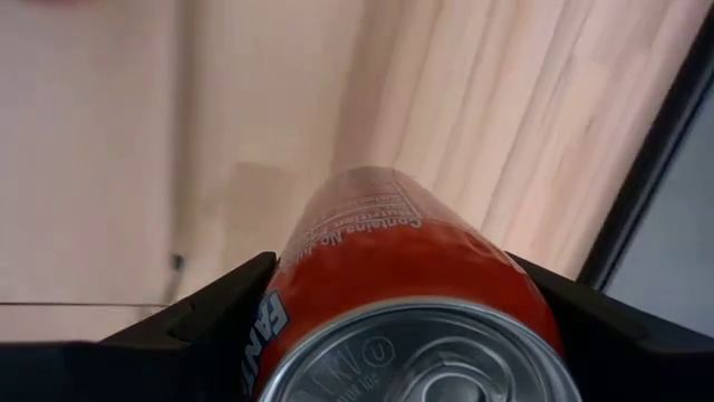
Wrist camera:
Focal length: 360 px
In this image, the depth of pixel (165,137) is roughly 191 mm.
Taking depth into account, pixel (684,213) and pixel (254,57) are 448 mm apart.
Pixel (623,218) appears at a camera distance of 336 mm.
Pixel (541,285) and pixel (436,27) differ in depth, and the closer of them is pixel (541,285).
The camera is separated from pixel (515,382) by 66 mm.
